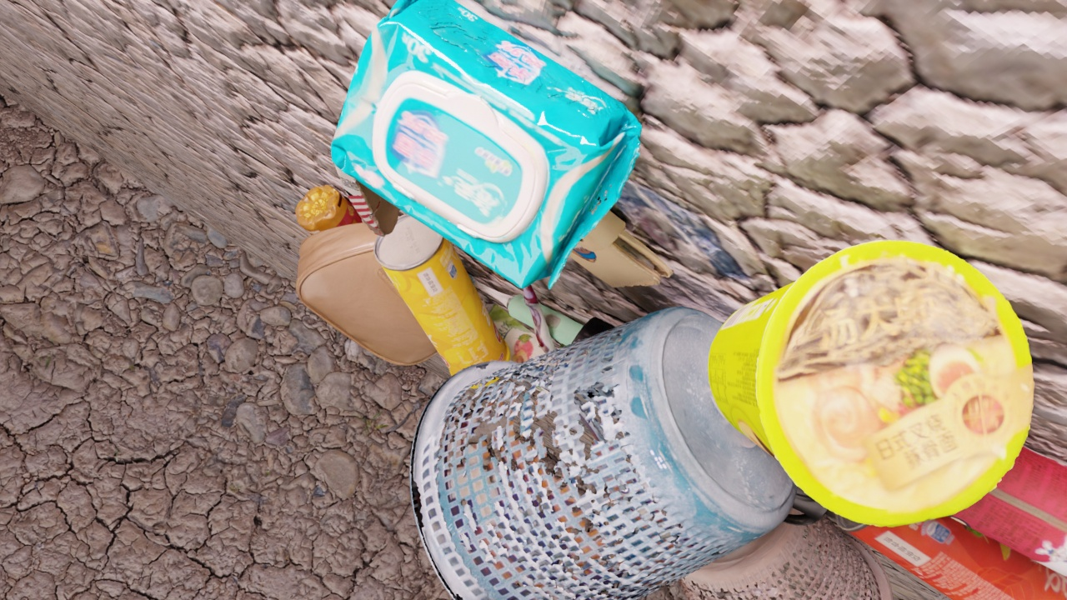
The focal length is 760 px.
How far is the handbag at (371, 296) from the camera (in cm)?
85.3
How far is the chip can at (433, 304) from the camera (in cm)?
77.6
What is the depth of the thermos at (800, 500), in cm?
65.7
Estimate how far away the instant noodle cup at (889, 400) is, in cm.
35.6
